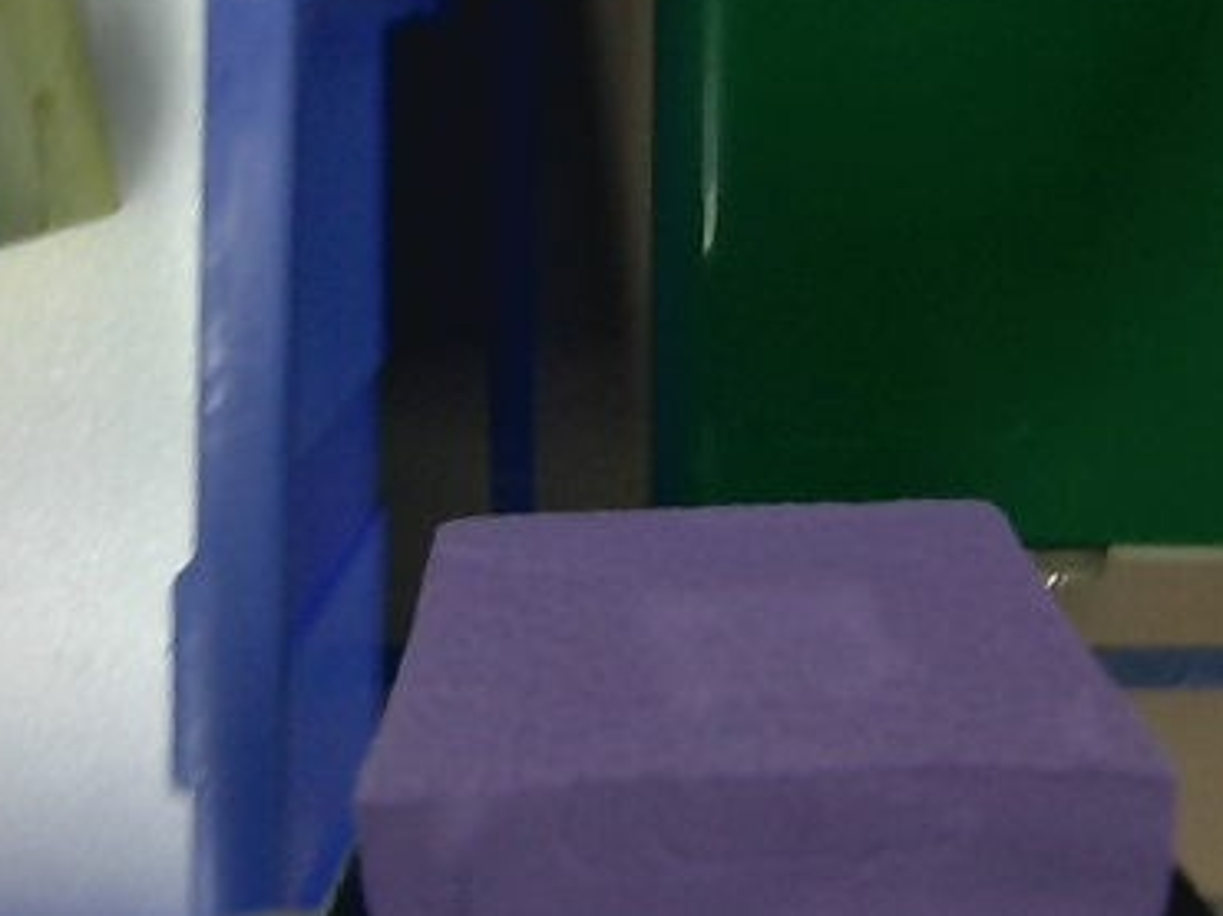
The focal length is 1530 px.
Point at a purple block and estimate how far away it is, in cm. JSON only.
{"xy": [732, 782], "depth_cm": 10.6}
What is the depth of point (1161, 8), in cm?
25.5
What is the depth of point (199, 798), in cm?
20.8
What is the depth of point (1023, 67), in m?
0.257
